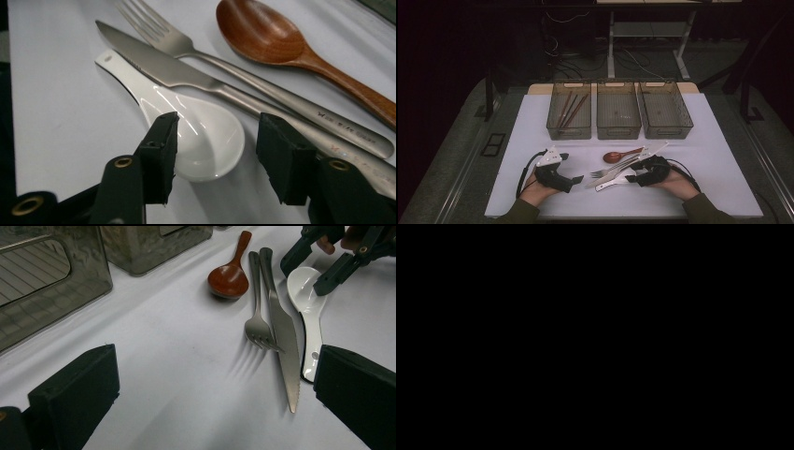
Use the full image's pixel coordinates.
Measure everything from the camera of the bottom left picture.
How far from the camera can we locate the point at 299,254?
0.732ft

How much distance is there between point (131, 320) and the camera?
0.565 feet

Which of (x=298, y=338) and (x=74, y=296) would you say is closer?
(x=74, y=296)

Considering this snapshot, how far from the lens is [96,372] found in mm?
71

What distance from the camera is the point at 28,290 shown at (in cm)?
17.5

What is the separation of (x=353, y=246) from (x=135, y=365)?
279 mm

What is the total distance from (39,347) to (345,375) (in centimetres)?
18.3

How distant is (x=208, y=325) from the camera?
179mm

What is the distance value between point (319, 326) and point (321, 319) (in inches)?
0.48

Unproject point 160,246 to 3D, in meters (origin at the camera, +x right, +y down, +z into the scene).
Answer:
(-0.039, -0.097, 0.212)

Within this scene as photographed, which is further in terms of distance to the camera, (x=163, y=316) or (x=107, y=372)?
(x=163, y=316)

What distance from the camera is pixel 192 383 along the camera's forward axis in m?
0.142

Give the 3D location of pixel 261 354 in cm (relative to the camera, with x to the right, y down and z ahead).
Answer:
(5.2, 1.3, 16.5)

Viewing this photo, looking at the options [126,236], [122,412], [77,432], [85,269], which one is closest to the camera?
[77,432]

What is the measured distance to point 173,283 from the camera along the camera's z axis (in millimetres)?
212

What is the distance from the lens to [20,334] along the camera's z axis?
0.466 ft

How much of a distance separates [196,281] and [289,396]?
144 mm

